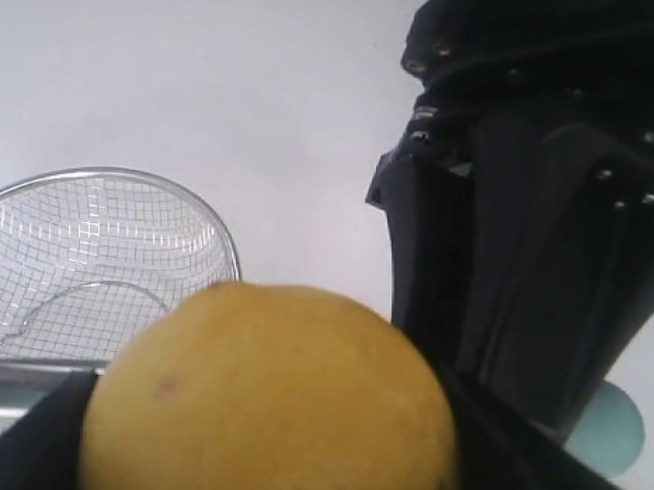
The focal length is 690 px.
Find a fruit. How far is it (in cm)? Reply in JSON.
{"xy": [270, 441], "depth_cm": 8.1}
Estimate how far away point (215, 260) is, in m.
0.391
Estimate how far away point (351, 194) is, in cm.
49.3
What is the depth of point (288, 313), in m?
0.095
